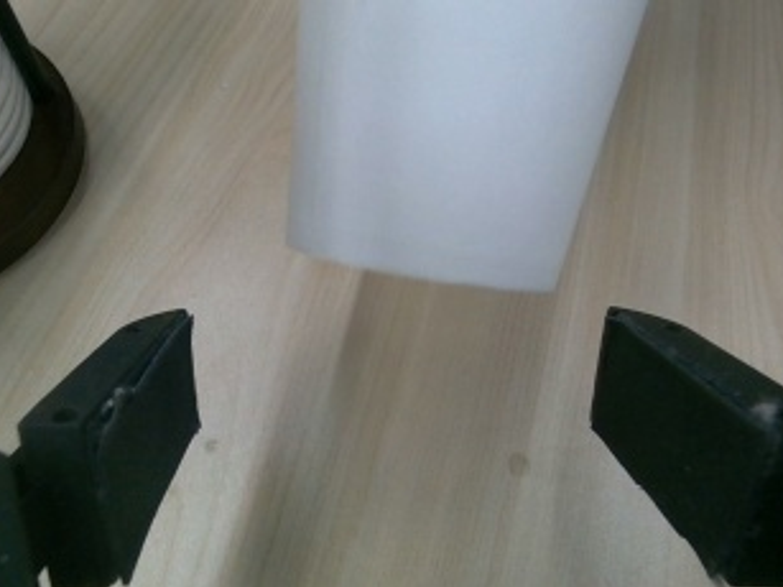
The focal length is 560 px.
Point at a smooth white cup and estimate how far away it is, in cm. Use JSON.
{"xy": [455, 93], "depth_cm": 8.1}
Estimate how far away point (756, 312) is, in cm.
17.8
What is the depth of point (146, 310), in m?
0.165
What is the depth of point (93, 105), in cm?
19.4
